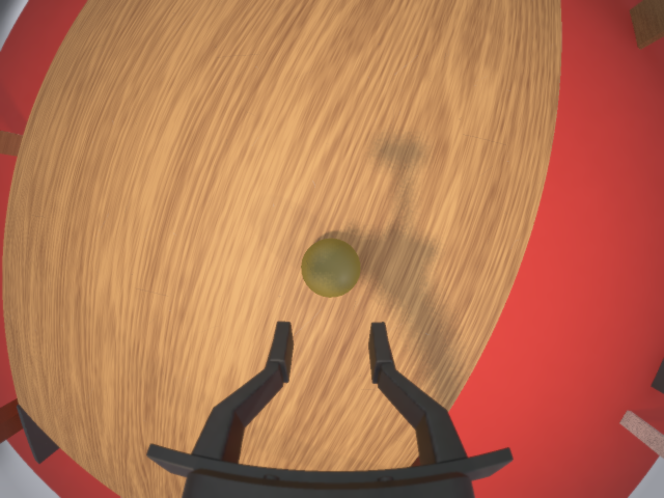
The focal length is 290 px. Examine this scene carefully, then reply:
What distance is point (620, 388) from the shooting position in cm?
105.8

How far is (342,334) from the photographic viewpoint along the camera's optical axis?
36.3 cm

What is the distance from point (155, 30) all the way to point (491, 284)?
686 millimetres

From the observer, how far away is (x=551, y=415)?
1.092 m

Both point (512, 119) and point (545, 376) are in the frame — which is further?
point (545, 376)

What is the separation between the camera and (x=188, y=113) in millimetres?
350

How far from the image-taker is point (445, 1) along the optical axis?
0.316 m

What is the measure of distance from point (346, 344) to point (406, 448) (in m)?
0.217

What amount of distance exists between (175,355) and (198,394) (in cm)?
7.3

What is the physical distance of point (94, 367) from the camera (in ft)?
1.299

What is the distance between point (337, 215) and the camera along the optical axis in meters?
0.352

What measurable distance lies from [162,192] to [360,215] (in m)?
0.282

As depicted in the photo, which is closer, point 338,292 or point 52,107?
point 338,292

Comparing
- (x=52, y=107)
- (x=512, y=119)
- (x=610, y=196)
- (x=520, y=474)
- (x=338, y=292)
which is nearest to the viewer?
(x=338, y=292)

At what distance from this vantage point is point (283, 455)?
386 mm

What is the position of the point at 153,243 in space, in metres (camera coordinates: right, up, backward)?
(-0.262, 0.008, -0.368)

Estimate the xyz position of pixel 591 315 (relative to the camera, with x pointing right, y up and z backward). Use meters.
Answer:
(1.346, -0.347, -1.041)
